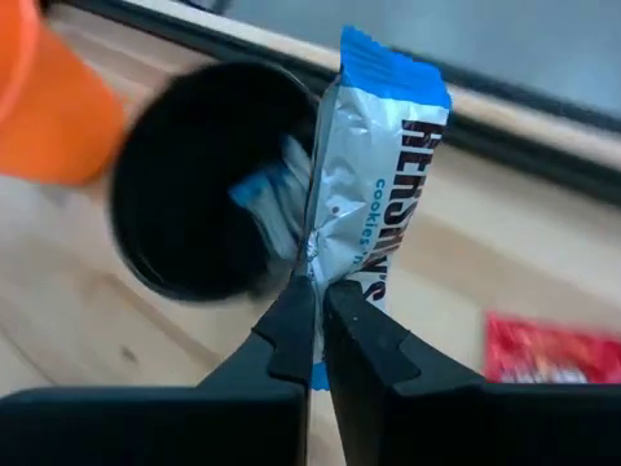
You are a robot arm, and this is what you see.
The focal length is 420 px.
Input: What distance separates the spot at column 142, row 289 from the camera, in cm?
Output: About 37.4cm
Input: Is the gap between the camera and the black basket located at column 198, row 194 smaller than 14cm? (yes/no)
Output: No
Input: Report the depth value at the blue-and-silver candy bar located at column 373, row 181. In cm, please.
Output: About 9.7cm
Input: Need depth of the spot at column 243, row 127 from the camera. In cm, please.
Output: About 31.3cm
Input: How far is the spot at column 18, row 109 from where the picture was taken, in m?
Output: About 0.290m
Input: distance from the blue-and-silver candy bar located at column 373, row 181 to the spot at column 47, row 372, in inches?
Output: About 16.7in
